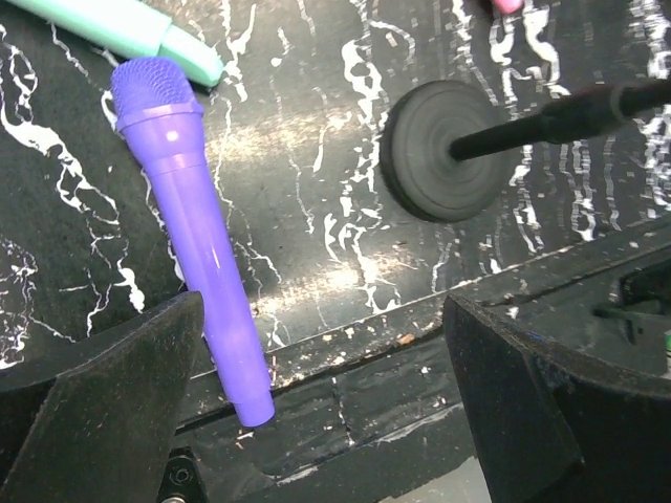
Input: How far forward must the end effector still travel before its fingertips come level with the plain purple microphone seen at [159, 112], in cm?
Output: 11.9cm
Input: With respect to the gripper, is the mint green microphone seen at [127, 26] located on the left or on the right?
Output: left
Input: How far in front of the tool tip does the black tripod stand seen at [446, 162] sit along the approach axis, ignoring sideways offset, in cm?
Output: 16.8cm
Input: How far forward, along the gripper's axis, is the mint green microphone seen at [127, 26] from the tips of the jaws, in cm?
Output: 16.3cm
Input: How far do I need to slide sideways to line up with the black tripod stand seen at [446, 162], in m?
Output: 0.090m right
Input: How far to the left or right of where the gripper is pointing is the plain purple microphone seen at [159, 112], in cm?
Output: 8.9cm left
